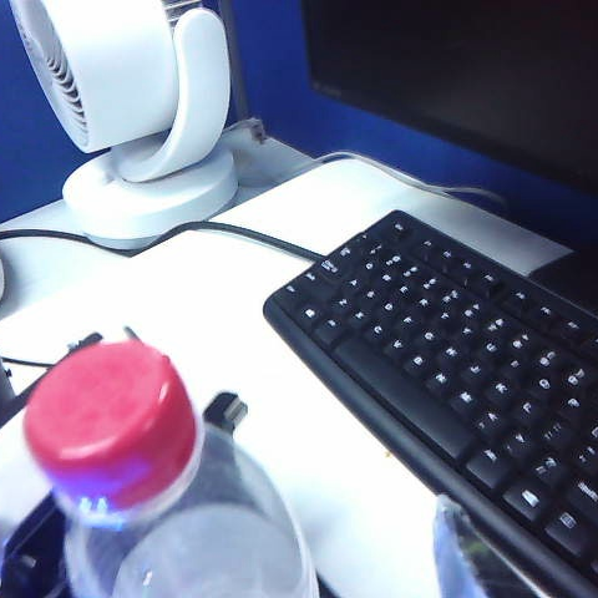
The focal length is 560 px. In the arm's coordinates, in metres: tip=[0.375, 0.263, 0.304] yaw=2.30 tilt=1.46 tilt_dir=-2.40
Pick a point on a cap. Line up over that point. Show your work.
Cap: at (111, 425)
Spot straight below the gripper: below the picture
Offset right in the picture ≈ -0.018 m
Offset up in the picture ≈ 0.013 m
Picture right, in the arm's axes = (cos(yaw), sin(yaw)) = (cos(2.30), sin(2.30)) = (-0.666, 0.746)
Picture up, in the arm's axes = (-sin(yaw), cos(yaw)) = (-0.746, -0.666)
Move = offset right · picture right + offset up · picture up = -0.018 · (-0.666, 0.746) + 0.013 · (-0.746, -0.666) = (0.002, -0.022) m
Goal = tip + move = (0.375, 0.263) + (0.002, -0.022) = (0.377, 0.241) m
Length of the move = √(0.002² + (-0.022)²) = 0.022 m
Lined up to begin with (within 0.02 m)? 0.022 ≥ 0.02, so no
